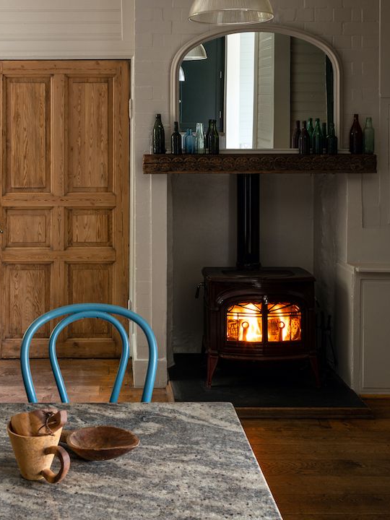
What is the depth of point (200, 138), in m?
4.965
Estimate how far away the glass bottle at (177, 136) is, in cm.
494.5
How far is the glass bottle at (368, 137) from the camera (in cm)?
491.4
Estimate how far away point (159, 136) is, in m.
4.949
